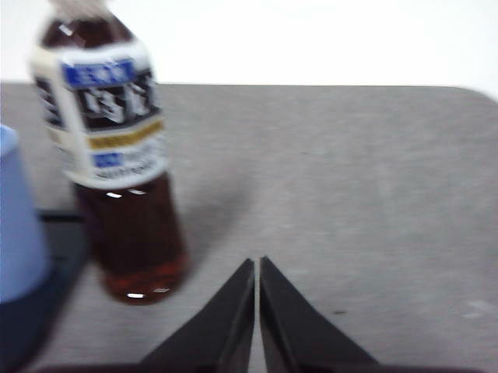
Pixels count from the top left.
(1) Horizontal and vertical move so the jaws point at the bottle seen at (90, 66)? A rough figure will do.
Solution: 3 in to the left and 3 in up, then it's aligned.
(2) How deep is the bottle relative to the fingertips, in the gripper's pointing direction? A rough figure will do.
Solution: Estimated 3 in.
